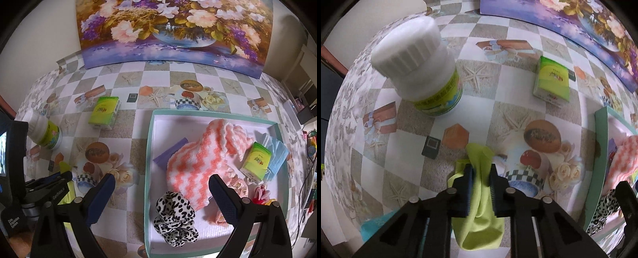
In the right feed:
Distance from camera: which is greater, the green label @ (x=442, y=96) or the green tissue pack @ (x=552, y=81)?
It would be the green tissue pack.
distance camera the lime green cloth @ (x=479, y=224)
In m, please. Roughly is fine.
About 0.11 metres from the camera.
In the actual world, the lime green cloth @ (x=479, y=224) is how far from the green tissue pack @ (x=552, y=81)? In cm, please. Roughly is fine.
It comes to 19 centimetres.
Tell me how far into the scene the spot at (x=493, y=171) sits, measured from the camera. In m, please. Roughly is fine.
About 0.11 metres from the camera.
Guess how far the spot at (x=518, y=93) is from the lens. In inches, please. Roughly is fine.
6 inches or so.
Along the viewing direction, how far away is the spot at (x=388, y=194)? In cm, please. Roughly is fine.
The depth is 13 centimetres.
